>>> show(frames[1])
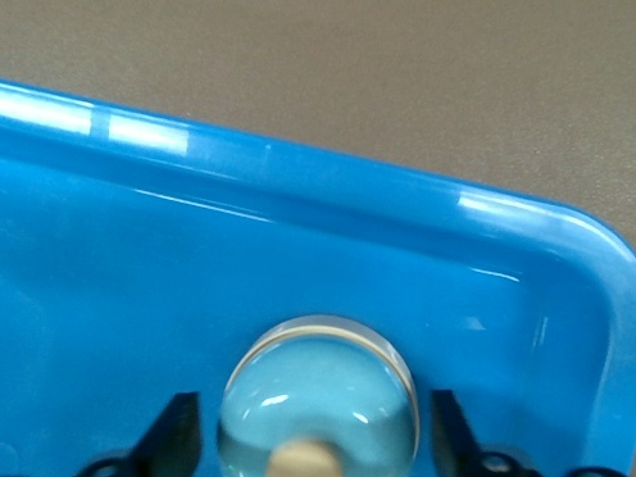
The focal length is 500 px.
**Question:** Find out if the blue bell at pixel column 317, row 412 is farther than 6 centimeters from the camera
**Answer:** Yes.

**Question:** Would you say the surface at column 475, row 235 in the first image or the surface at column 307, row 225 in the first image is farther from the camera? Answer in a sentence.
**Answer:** The surface at column 307, row 225 in the first image is the more distant one.

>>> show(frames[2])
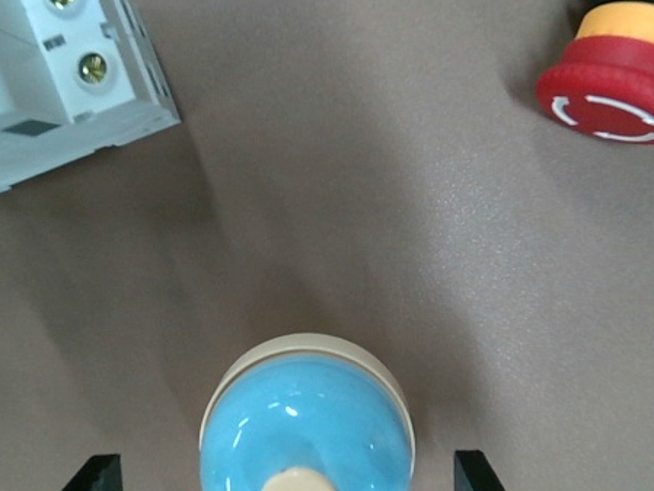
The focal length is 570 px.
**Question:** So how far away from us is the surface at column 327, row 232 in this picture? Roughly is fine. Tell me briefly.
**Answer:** Roughly 17 centimeters.

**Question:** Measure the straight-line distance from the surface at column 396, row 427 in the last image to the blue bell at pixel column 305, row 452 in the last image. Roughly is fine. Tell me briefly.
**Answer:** Estimated: 3 centimeters.

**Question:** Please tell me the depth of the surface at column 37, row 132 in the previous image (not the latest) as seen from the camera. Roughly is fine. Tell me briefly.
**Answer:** About 14 centimeters from the camera.

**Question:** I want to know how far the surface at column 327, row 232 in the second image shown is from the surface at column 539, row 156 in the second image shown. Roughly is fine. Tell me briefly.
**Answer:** Best guess: 7 centimeters.

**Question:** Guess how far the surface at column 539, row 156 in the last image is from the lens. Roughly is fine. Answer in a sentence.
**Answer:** I'd say 16 centimeters.

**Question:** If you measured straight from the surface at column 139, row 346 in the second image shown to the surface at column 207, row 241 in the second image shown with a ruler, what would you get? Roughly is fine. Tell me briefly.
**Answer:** Close to 4 centimeters.

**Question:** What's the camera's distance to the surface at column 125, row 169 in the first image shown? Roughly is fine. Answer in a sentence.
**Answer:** I'd estimate 16 centimeters.

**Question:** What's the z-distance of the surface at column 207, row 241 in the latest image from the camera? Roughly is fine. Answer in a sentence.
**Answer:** That's 17 centimeters.

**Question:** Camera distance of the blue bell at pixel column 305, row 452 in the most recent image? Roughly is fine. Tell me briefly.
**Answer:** Depth: 14 centimeters.

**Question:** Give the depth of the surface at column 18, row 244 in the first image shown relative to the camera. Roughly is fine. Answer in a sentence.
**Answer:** That's 18 centimeters.

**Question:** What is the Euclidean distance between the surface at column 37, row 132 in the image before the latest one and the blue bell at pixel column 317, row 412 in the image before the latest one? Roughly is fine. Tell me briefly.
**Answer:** approx 11 centimeters

